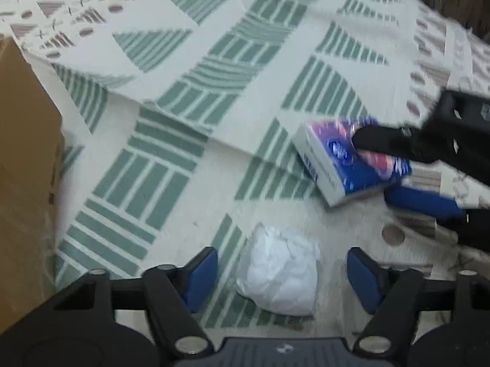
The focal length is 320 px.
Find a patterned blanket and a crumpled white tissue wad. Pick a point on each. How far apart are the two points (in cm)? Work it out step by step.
Patterned blanket: pixel (244, 37), depth ≈ 26.3 cm
Crumpled white tissue wad: pixel (281, 276), depth ≈ 14.2 cm
Offset across the image ≈ 17.7 cm
Depth offset = 26.3 - 14.2 = 12.1 cm
Distance = √(offset across the image² + depth offset²) = √(17.7² + 12.1²) = 21.4 cm
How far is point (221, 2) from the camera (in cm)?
28.5
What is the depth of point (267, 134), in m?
0.201
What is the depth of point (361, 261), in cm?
12.3
